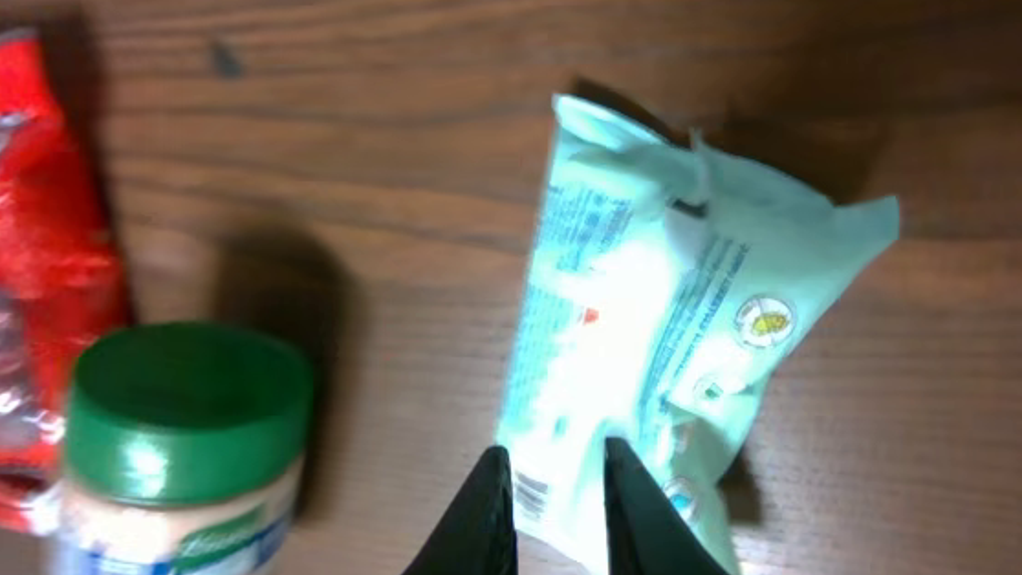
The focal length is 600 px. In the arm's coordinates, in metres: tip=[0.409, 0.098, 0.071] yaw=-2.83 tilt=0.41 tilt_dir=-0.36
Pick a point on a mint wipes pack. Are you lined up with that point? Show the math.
Mint wipes pack: pixel (700, 255)
Where the gripper would land: (615, 379)
Gap right in the image ≈ 0.019 m
Gap up in the image ≈ 0.032 m
Image right, in the arm's axes = (cos(yaw), sin(yaw)) = (cos(-2.83), sin(-2.83)) = (-0.952, -0.307)
Image up, in the arm's axes = (-sin(yaw), cos(yaw)) = (0.307, -0.952)
Move = gap right * image right + gap up * image up = 0.019 * (-0.952, -0.307) + 0.032 * (0.307, -0.952) = (-0.008, -0.036) m
Goal = tip + move = (0.409, 0.098) + (-0.008, -0.036) = (0.401, 0.062) m
Length of the move = sqrt((-0.008)^2 + (-0.036)^2) = 0.037 m
Lined up (within 0.02 m)? 0.037 >= 0.02, so no
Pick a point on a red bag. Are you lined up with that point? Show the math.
Red bag: pixel (41, 264)
Where the gripper would land: (615, 379)
Gap right in the image ≈ -0.202 m
Gap up in the image ≈ 0.018 m
Image right, in the arm's axes = (cos(yaw), sin(yaw)) = (cos(-2.83), sin(-2.83)) = (-0.952, -0.307)
Image up, in the arm's axes = (-sin(yaw), cos(yaw)) = (0.307, -0.952)
Move = gap right * image right + gap up * image up = -0.202 * (-0.952, -0.307) + 0.018 * (0.307, -0.952) = (0.198, 0.045) m
Goal = tip + move = (0.409, 0.098) + (0.198, 0.045) = (0.607, 0.143) m
Length of the move = sqrt(0.198^2 + 0.045^2) = 0.203 m
Lined up (within 0.02 m)? 0.203 >= 0.02, so no
